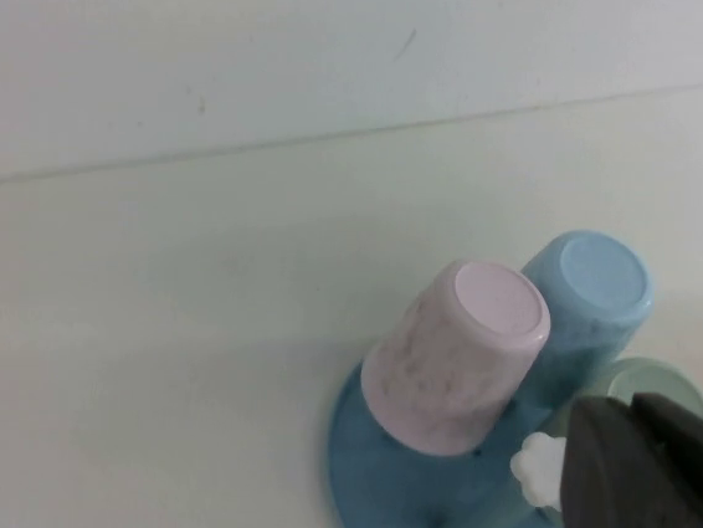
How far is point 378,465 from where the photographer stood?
456 millimetres

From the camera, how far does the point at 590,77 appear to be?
2.118 ft

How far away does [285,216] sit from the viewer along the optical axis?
561mm

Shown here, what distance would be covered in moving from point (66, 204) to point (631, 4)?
1.476ft

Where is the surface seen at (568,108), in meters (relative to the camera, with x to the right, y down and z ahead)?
(0.200, -0.144, 0.702)

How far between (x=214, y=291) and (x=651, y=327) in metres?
0.32

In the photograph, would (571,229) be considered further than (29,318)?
Yes

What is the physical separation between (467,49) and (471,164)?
0.346ft

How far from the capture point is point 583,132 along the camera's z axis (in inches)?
27.06

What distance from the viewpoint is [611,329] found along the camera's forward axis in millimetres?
374

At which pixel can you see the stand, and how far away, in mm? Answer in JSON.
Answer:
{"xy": [368, 475], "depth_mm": 451}

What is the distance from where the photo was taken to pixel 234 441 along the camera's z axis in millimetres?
452

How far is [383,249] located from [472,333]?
0.741ft

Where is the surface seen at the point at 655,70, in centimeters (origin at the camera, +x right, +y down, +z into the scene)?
(26.6, -17.1, 67.1)

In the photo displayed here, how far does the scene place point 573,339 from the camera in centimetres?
37.5

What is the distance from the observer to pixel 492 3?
535 millimetres

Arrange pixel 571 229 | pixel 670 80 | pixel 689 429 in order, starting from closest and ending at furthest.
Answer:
pixel 689 429
pixel 571 229
pixel 670 80

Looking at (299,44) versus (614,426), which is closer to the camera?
(614,426)
